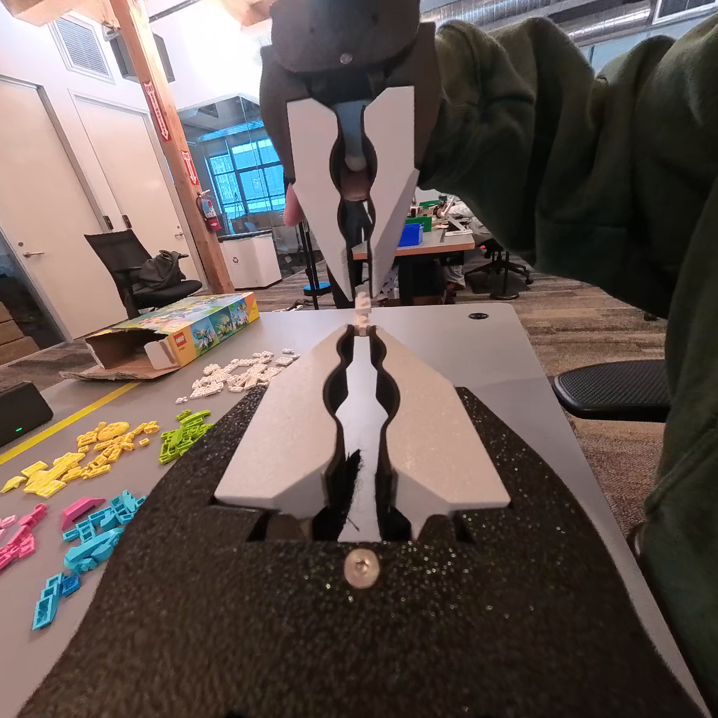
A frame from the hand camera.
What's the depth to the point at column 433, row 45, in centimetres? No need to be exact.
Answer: 15 centimetres.
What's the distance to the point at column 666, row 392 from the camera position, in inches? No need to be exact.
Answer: 11 inches.
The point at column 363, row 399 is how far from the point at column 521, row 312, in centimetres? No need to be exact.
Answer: 242 centimetres.
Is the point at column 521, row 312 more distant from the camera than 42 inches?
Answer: Yes.
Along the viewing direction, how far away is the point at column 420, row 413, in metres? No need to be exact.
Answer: 0.09 metres.
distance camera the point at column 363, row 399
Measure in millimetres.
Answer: 358 millimetres.
